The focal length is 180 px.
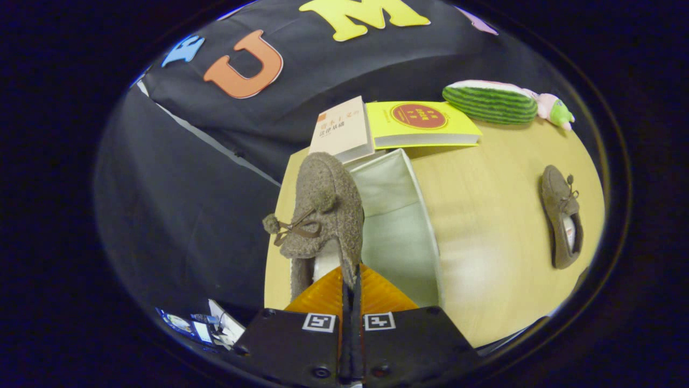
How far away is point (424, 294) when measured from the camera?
25.1 cm

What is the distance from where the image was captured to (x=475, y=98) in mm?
278

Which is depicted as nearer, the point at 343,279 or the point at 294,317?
the point at 294,317

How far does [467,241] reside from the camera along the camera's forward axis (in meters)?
0.263

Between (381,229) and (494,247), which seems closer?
(494,247)

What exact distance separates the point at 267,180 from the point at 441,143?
876 millimetres

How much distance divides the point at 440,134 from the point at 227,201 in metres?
0.914

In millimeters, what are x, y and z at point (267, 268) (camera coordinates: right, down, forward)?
(-259, 242, 472)

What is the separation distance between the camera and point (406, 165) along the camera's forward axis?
0.244m

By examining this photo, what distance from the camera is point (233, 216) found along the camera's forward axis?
0.747 m

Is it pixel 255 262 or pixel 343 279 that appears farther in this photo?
pixel 255 262

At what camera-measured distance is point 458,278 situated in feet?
0.778

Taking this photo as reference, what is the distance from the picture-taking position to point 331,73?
455mm

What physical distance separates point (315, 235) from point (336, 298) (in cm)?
6.2

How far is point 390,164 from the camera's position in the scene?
242 millimetres

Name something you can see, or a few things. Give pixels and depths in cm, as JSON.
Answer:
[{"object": "table", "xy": [484, 226], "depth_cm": 25.7}]

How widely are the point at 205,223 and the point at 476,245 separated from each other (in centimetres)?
99.7

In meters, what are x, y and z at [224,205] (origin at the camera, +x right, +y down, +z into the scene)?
(-0.619, 0.025, 0.715)
